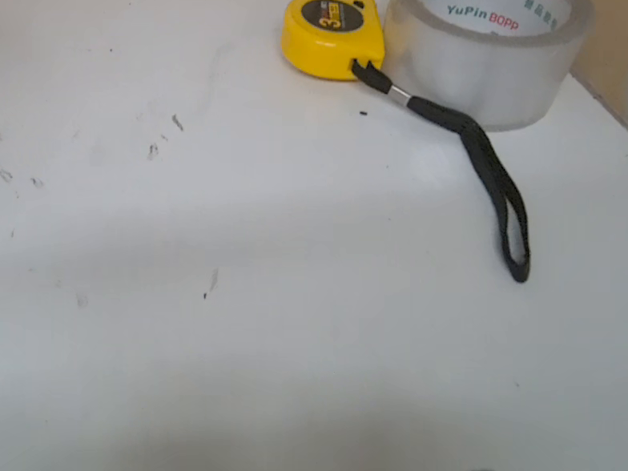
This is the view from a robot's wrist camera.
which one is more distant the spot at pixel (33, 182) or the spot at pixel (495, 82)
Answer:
the spot at pixel (495, 82)
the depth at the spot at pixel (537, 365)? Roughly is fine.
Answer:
0.21 meters
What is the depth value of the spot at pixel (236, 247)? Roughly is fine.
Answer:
0.22 meters
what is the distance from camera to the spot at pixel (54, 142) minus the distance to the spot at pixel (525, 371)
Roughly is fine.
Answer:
0.03 meters
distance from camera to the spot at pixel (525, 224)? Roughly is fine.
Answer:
0.25 meters
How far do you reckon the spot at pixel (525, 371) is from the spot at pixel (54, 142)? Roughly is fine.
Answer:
0.22 meters
